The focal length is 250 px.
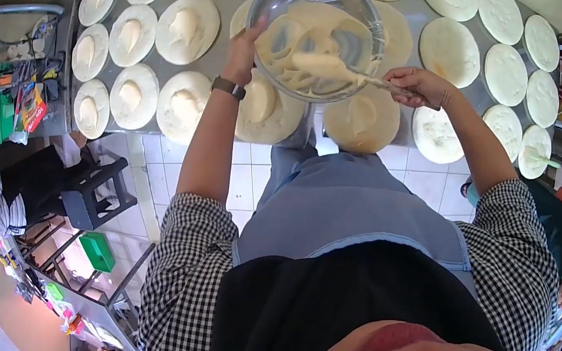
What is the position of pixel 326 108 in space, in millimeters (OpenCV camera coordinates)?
(110, -165, 591)

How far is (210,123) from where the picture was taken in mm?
367

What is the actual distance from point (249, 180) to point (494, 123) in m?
1.225

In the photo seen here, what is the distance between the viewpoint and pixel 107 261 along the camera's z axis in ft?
6.165

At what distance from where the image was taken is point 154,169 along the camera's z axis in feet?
5.045

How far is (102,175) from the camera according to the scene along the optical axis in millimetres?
1523

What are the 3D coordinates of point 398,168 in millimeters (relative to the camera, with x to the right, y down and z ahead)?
(668, -45, 1327)

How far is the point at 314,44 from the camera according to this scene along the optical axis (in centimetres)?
46.3

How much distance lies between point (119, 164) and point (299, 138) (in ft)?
4.892

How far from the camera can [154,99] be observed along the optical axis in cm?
63.6

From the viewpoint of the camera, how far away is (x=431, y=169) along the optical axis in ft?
4.238

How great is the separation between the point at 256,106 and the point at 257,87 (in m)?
0.046

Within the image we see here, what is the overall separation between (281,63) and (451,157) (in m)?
0.530

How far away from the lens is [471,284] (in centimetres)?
16.0

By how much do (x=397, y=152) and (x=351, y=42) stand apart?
992 millimetres

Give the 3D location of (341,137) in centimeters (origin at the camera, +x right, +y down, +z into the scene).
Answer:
(14.9, -9.7, 61.1)

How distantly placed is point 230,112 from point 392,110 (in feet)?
1.332

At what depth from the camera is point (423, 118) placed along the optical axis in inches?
22.26
